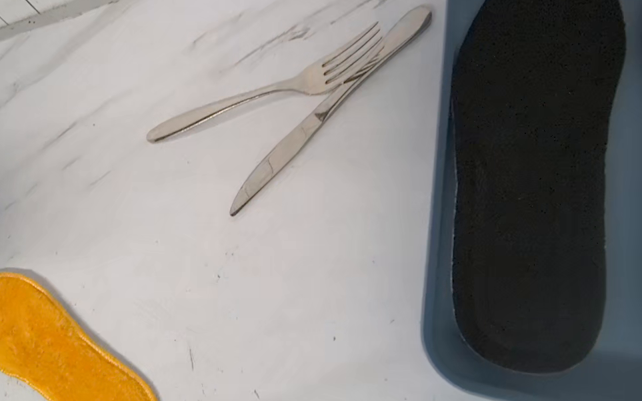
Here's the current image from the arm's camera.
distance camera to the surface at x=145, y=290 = 33.1 centimetres.
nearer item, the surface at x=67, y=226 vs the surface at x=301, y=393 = The surface at x=301, y=393.
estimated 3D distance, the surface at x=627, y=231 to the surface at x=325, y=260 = 15.4 centimetres.
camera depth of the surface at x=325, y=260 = 31.7 centimetres.
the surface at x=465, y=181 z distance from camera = 30.9 centimetres.
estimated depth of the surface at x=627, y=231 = 29.7 centimetres.
